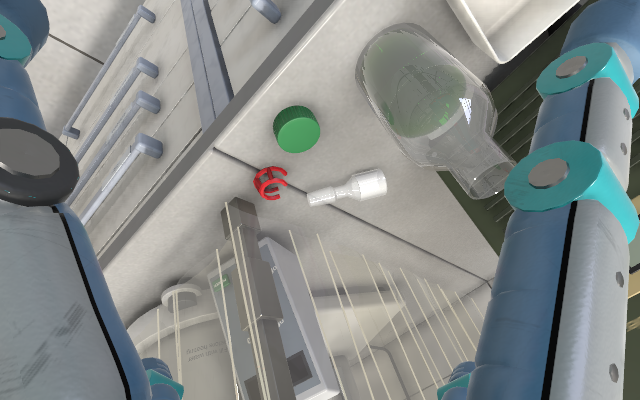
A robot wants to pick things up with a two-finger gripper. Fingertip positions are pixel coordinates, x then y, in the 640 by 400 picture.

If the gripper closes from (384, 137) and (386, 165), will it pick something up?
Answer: No

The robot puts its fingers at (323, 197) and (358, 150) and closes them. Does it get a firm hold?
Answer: No

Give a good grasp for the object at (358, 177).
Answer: [[333, 190], [394, 165]]

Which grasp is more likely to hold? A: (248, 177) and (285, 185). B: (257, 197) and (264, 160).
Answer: A

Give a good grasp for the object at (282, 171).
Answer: [[244, 174], [289, 186]]

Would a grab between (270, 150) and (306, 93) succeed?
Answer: Yes

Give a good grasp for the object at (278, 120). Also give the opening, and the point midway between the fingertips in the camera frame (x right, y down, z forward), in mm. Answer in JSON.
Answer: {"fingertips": [[265, 138], [324, 113]], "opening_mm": 68, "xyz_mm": [-27, -79, 402]}

